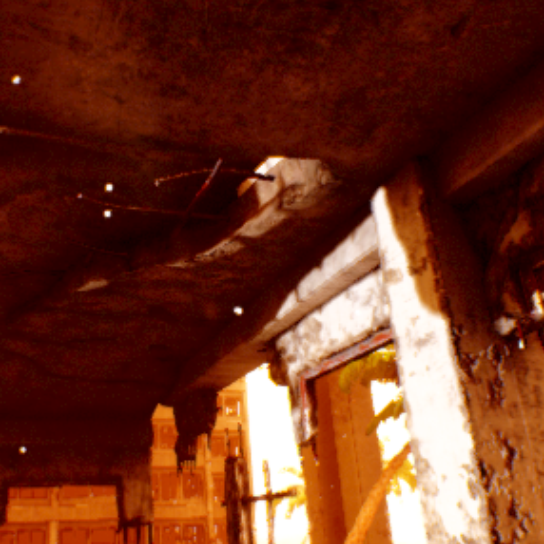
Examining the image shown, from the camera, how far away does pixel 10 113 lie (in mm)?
2441

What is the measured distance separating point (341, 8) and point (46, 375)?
4985 mm

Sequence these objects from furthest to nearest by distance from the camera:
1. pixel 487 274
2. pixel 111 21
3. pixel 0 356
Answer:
pixel 0 356, pixel 487 274, pixel 111 21

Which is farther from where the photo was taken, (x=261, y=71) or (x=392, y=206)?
(x=392, y=206)

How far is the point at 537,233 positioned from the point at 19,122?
87.2 inches

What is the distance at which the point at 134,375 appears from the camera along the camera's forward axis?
6318 mm

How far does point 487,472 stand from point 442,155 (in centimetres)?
143

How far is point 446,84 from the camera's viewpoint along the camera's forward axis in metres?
2.62

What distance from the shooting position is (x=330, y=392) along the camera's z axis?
24.4m

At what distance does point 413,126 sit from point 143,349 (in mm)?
3806

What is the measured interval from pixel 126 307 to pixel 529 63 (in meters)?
3.38

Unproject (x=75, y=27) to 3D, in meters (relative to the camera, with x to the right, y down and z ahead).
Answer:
(-0.69, -0.85, 2.06)

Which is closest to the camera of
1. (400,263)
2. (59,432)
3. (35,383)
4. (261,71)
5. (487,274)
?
(261,71)

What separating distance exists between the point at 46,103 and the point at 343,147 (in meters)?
1.37

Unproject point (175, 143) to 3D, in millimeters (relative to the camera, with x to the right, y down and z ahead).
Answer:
(-457, -589, 2775)

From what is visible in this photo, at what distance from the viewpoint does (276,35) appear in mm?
2228

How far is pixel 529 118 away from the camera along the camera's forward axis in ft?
8.36

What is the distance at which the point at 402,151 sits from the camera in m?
3.04

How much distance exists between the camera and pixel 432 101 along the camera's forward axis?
2.73m

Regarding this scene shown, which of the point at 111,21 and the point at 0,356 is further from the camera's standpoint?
the point at 0,356

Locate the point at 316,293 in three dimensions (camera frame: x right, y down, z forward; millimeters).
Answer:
(265, 146, 4051)

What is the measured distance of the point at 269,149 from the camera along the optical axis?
9.51ft

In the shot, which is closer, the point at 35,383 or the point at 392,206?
the point at 392,206
